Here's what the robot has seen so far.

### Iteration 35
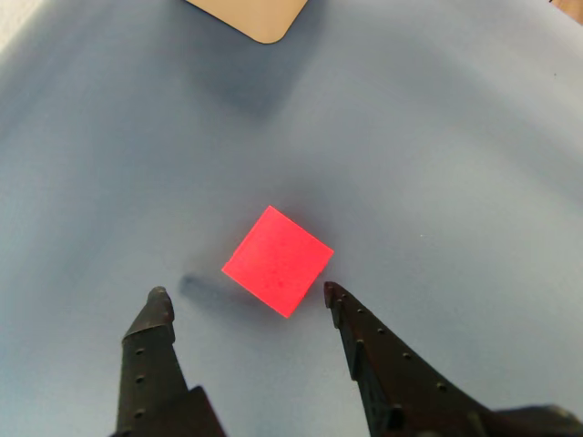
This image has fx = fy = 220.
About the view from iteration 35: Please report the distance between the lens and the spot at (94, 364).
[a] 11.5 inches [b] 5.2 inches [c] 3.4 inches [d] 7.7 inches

[b]


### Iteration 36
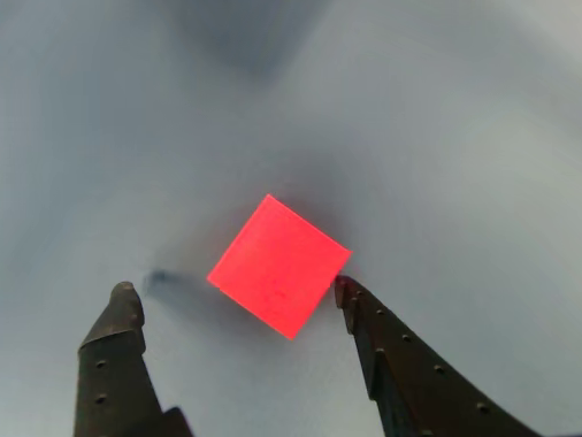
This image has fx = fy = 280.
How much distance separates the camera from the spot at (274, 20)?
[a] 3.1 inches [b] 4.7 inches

[b]

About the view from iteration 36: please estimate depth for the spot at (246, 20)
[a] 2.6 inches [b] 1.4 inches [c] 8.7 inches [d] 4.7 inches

[d]


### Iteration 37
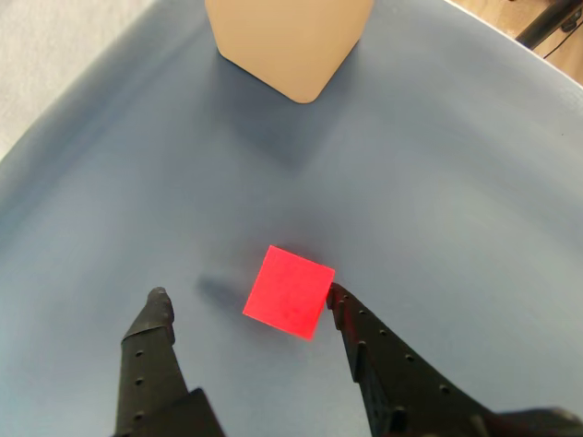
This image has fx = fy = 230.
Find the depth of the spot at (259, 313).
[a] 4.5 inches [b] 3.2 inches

[a]

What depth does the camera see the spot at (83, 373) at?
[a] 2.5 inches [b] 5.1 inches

[b]


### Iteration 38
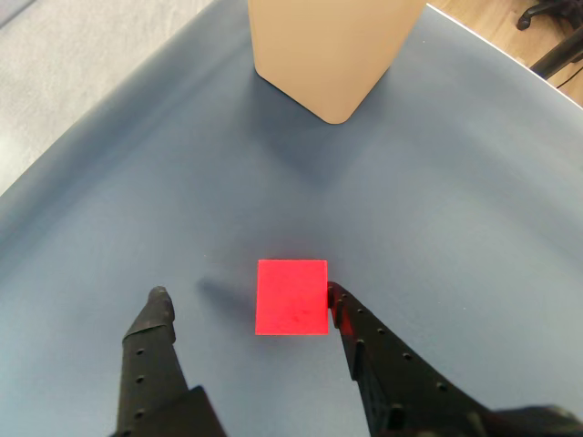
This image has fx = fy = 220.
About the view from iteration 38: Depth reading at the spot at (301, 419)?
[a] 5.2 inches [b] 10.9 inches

[a]

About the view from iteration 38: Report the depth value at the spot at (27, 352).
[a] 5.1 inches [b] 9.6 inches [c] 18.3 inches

[a]

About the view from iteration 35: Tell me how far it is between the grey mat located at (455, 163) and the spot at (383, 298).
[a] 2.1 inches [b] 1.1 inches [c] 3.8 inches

[c]

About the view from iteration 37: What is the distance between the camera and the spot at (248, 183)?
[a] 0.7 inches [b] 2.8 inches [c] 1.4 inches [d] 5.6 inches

[d]

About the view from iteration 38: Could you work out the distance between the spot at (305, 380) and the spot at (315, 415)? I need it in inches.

0.8 inches

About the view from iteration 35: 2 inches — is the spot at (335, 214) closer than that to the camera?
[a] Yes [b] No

[b]

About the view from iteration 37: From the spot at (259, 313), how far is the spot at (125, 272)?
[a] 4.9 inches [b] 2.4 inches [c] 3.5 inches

[c]

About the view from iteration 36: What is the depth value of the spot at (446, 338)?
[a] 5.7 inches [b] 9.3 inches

[a]

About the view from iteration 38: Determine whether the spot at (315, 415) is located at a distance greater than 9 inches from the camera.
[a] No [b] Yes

[a]

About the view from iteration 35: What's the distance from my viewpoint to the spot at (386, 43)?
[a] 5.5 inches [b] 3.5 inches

[a]

